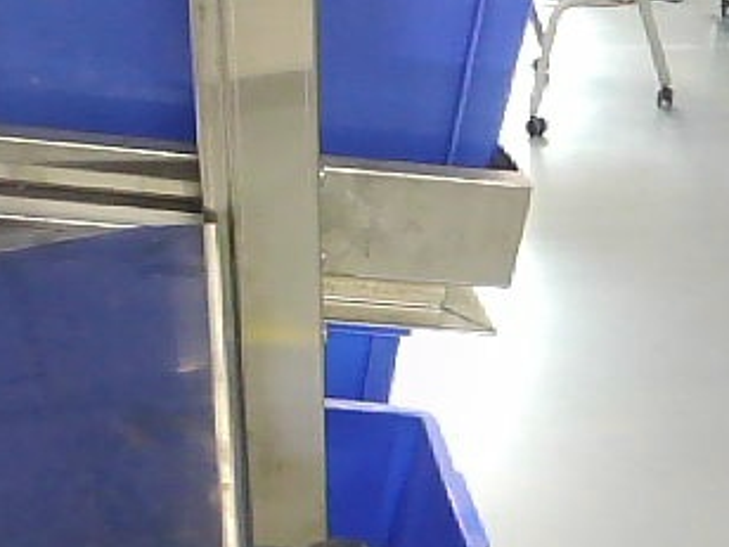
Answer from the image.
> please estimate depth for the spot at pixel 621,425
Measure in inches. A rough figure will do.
about 74 inches
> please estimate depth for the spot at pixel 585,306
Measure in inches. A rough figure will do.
about 90 inches
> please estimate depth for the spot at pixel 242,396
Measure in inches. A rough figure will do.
about 26 inches
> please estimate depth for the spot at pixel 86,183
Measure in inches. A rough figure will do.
about 26 inches
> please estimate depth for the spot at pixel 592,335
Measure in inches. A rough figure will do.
about 86 inches
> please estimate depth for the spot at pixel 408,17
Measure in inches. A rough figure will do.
about 28 inches
